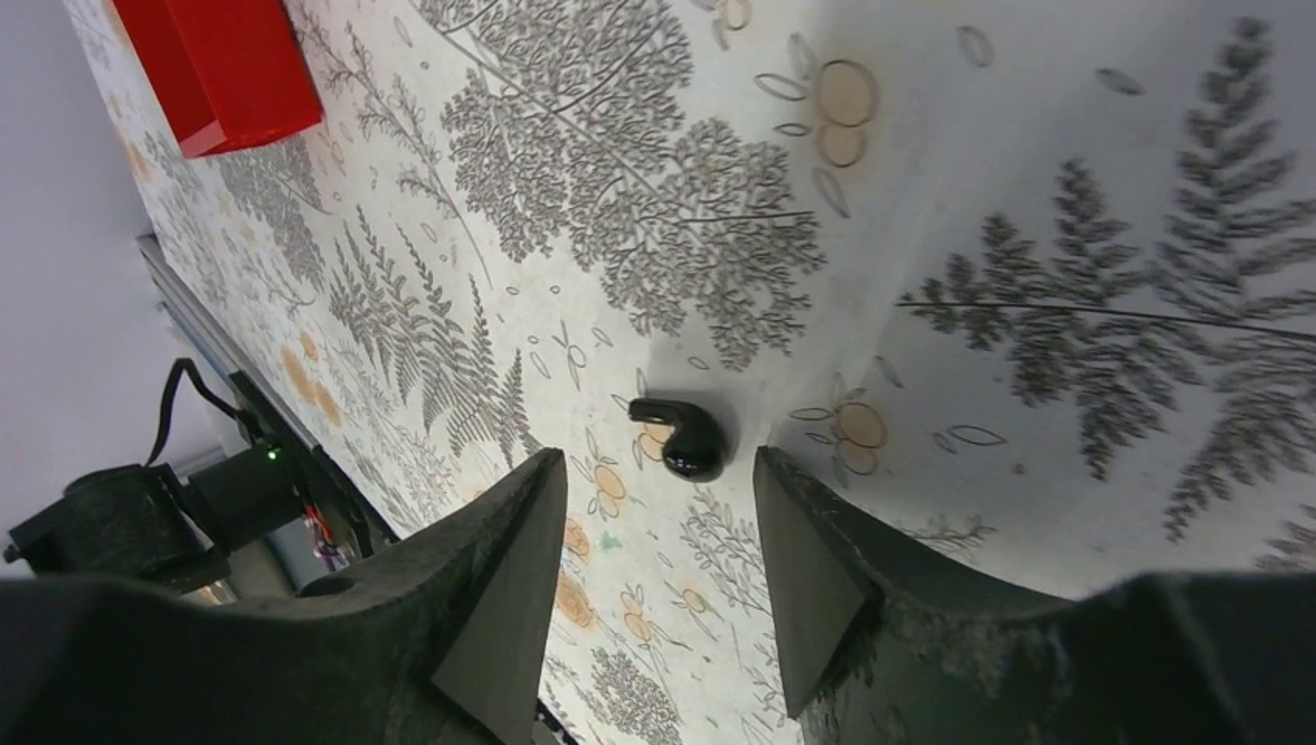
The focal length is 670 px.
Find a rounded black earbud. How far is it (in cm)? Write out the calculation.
Location: (697, 443)
Edges: (658, 399), (715, 477)
Span in the image = sqrt((715 - 658)**2 + (477 - 399)**2) = 97 px
True span ~ 2.4 cm
Depth = focal length * true span / span in the image = 670 * 2.4 / 97 = 16.6 cm
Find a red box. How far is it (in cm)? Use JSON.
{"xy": [216, 45], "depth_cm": 20.9}
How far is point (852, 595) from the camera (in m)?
0.074
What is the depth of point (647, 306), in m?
0.158
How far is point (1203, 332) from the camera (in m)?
0.086
